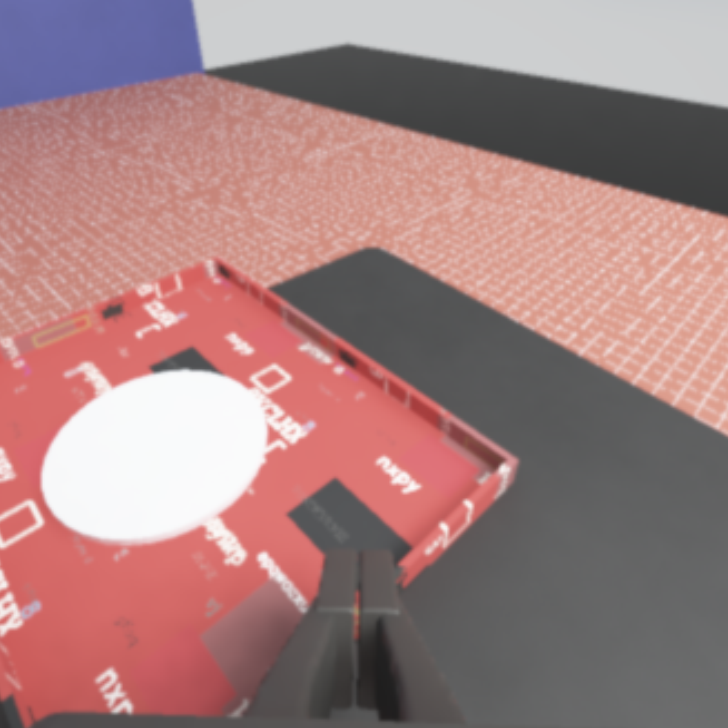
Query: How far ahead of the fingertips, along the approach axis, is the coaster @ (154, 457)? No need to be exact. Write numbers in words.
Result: Sixty-five millimetres
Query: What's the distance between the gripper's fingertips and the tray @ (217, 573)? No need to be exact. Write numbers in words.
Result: Fifty-eight millimetres
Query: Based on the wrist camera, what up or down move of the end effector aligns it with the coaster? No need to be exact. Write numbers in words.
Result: Up by twenty-two millimetres
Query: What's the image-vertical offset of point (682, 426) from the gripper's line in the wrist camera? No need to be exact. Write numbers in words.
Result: Up by thirty-one millimetres
